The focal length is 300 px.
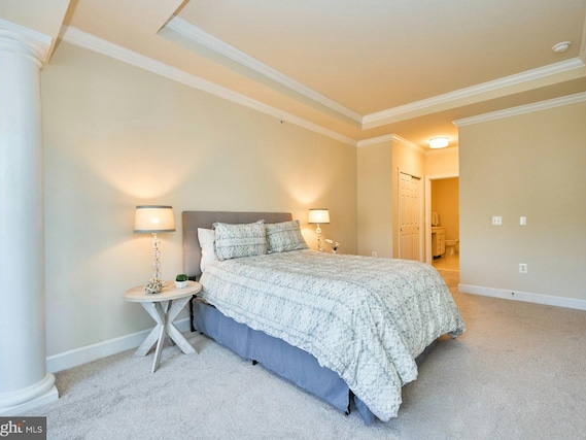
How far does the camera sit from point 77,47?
2435 millimetres

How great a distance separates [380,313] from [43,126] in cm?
271

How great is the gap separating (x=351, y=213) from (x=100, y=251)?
400 centimetres

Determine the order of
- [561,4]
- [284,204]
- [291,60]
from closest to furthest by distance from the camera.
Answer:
[561,4] < [291,60] < [284,204]

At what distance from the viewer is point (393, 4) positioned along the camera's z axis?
2.26 metres

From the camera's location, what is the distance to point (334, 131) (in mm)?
4890

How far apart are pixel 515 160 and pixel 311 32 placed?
328 centimetres

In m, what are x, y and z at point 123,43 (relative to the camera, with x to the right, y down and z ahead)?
(-1.43, -1.49, 2.57)

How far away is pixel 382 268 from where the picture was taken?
2.33 metres

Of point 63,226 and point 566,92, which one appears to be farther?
point 566,92

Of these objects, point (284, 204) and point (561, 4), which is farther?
point (284, 204)

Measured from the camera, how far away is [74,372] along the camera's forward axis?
227 centimetres

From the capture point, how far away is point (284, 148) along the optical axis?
416cm

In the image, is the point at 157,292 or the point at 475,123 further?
the point at 475,123

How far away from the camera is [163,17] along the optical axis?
2.22 meters

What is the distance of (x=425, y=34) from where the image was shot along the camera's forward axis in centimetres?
260

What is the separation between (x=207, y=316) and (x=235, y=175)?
161 cm

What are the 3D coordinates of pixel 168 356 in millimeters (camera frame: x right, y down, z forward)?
(-1020, 1118, 2478)

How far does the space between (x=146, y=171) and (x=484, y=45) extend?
3.40 meters

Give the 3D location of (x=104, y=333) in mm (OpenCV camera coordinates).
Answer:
(-1568, 946, 2538)

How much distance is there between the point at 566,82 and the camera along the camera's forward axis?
310cm

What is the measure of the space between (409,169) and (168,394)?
206 inches

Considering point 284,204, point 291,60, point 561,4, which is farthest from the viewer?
point 284,204
